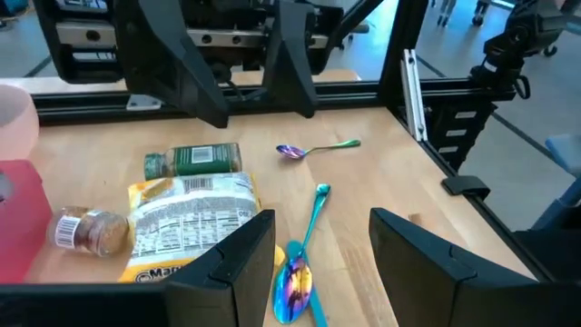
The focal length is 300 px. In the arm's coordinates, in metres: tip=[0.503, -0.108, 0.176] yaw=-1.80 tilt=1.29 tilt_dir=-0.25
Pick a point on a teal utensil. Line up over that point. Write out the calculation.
Teal utensil: pixel (293, 245)
Where the gripper would land: below the image
Offset right in the image ≈ -0.001 m
Offset up in the image ≈ 0.118 m
Image right, in the arm's axes = (cos(yaw), sin(yaw)) = (cos(-1.80), sin(-1.80)) = (-0.227, -0.974)
Image up, in the arm's axes = (-sin(yaw), cos(yaw)) = (0.974, -0.227)
Move = offset right × image right + offset up × image up = -0.001 × (-0.227, -0.974) + 0.118 × (0.974, -0.227) = (0.115, -0.026) m
Goal = tip + move = (0.503, -0.108) + (0.115, -0.026) = (0.618, -0.134) m
Length of the move = √(0.115² + (-0.026)²) = 0.118 m
Lined up before the move (within 0.02 m)? 0.118 ≥ 0.02, so no
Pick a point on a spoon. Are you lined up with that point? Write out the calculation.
Spoon: pixel (293, 282)
Where the gripper would land: below the image
Offset right in the image ≈ -0.001 m
Offset up in the image ≈ 0.072 m
Image right, in the arm's axes = (cos(yaw), sin(yaw)) = (cos(-1.80), sin(-1.80)) = (-0.227, -0.974)
Image up, in the arm's axes = (-sin(yaw), cos(yaw)) = (0.974, -0.227)
Move = offset right × image right + offset up × image up = -0.001 × (-0.227, -0.974) + 0.072 × (0.974, -0.227) = (0.070, -0.015) m
Goal = tip + move = (0.503, -0.108) + (0.070, -0.015) = (0.573, -0.123) m
Length of the move = √(0.070² + (-0.015)²) = 0.072 m
Lined up (within 0.02 m)? 0.072 ≥ 0.02, so no
